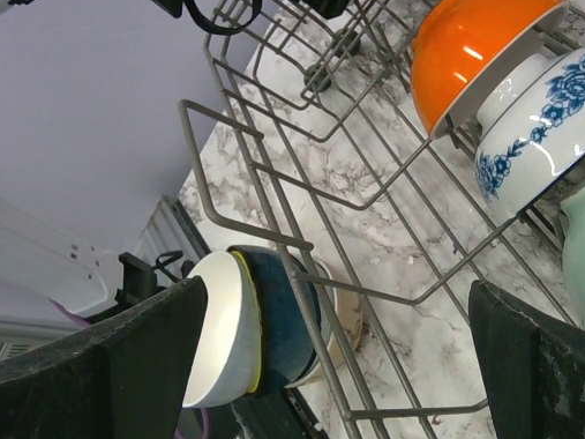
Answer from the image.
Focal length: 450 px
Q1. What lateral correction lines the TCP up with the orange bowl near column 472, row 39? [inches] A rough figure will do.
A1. right 3

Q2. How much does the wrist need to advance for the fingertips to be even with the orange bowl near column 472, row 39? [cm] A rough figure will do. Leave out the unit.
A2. 17

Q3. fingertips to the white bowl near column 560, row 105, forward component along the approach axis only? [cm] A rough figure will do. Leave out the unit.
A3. 10

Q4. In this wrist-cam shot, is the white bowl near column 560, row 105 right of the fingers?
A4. Yes.

